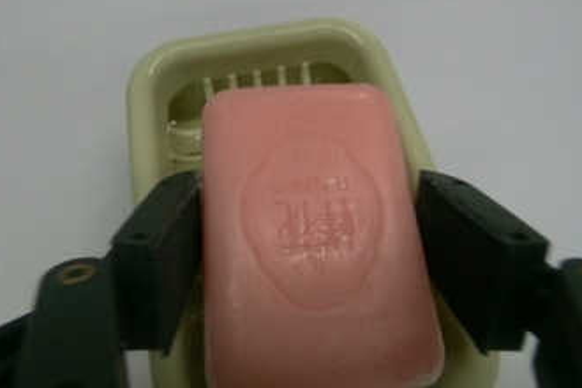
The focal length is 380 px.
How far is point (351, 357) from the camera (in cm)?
6.9
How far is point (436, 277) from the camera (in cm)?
8.3
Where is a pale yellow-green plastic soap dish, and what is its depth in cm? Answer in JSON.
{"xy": [318, 50], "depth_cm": 13.3}
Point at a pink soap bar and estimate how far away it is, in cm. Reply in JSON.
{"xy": [321, 314], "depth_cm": 7.1}
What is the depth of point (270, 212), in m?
0.076
